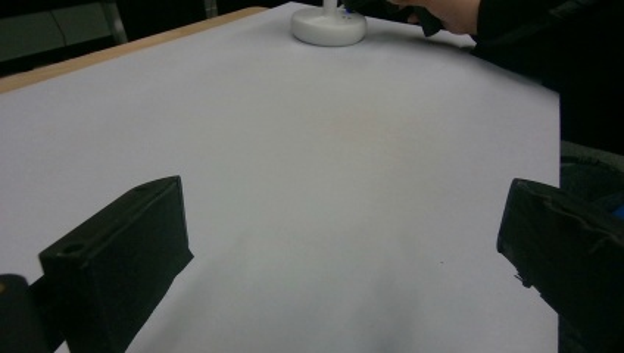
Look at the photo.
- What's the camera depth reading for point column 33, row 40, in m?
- 1.353 metres
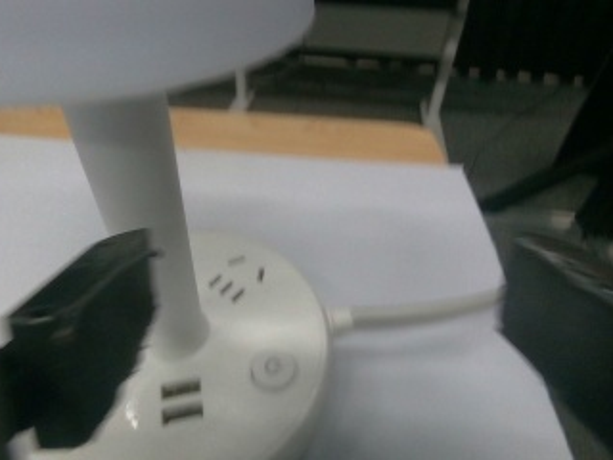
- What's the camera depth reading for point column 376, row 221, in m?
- 0.260 metres
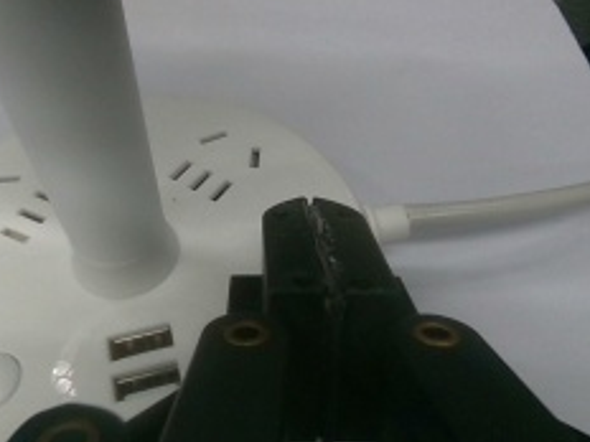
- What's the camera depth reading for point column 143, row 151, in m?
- 0.100 metres
